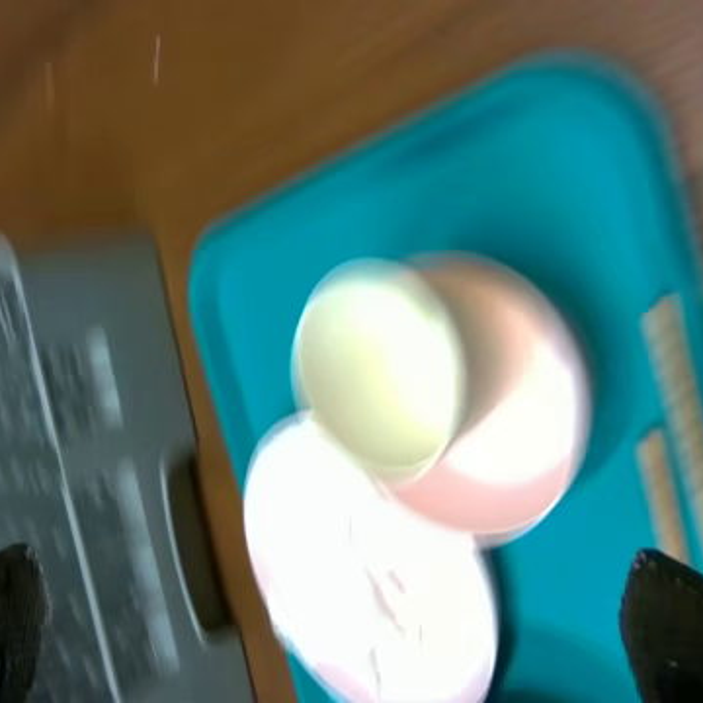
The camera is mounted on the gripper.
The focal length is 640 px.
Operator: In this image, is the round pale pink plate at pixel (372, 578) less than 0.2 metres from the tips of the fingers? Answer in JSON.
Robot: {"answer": false}
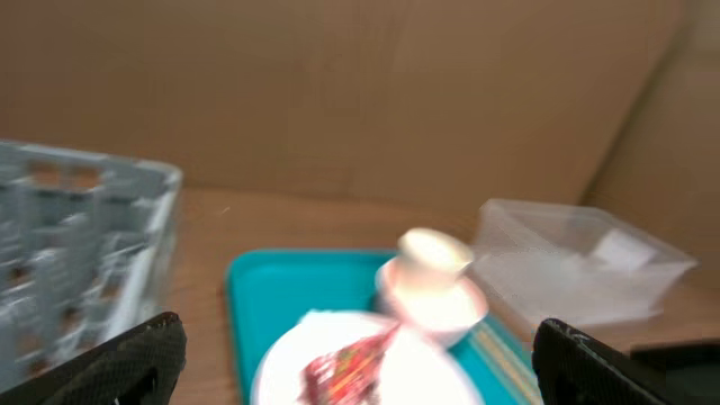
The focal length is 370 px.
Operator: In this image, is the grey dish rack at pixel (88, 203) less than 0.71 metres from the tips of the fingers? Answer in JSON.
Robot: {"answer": true}
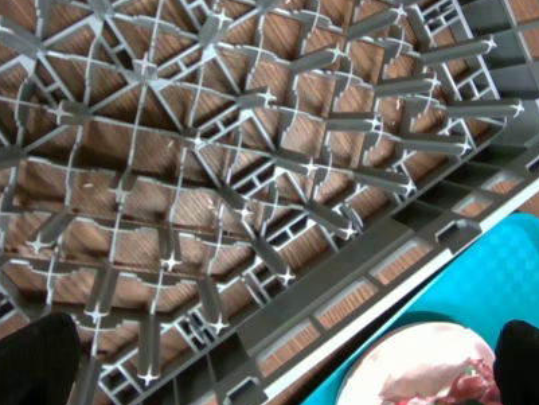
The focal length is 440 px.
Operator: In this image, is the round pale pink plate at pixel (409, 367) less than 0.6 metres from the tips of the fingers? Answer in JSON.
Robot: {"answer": true}
